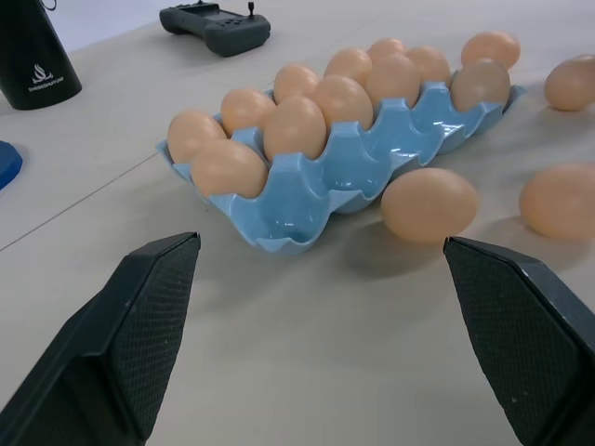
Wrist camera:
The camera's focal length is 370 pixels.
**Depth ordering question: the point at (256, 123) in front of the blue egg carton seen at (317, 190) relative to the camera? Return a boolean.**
False

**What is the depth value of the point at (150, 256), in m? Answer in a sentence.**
From the viewpoint of this photo, the point at (150, 256) is 0.074 metres away.

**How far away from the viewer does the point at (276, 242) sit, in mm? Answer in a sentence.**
Along the camera's viewing axis, the point at (276, 242) is 168 millimetres out.

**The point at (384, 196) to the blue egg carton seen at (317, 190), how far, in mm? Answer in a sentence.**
The 3D distance between the point at (384, 196) and the blue egg carton seen at (317, 190) comes to 37 millimetres.

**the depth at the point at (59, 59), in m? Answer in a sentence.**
The camera is separated from the point at (59, 59) by 0.400 metres.

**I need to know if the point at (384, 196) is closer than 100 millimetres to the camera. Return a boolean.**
False

